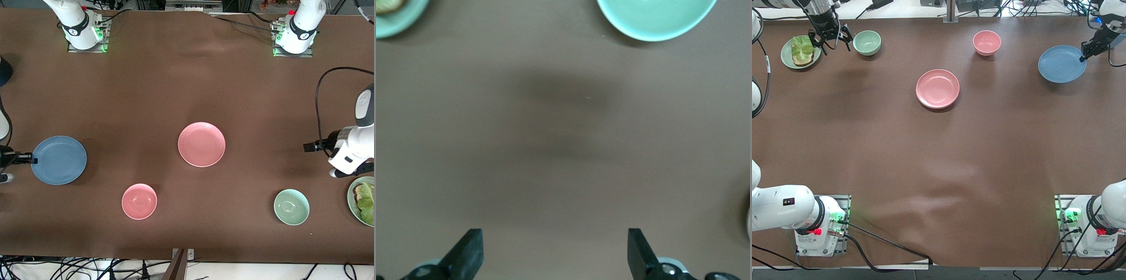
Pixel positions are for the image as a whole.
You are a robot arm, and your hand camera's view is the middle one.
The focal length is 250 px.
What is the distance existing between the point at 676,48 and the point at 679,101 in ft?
0.235

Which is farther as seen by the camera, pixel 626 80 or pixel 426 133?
pixel 426 133

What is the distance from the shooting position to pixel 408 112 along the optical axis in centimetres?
36.9

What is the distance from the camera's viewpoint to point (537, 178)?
0.395m

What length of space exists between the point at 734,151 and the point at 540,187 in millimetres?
304

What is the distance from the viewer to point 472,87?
1.146 feet

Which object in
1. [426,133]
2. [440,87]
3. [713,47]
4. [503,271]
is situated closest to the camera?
[713,47]

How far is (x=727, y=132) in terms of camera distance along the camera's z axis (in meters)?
0.350

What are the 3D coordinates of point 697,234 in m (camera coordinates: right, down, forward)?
(0.235, 0.166, 0.418)

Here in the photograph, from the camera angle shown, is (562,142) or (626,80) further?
(562,142)

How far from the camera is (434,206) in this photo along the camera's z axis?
1.402 feet

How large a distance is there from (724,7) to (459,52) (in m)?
0.342

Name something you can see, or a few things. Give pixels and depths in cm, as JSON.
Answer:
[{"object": "mint bowl", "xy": [659, 7], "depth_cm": 28.4}]

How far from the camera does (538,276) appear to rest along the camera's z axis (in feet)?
1.556

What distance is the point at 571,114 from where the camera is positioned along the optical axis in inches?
13.96

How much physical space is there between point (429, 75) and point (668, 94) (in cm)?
33.2

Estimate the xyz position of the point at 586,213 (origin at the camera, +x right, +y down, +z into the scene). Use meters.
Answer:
(0.039, 0.124, 0.414)

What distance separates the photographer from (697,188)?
38.6 centimetres
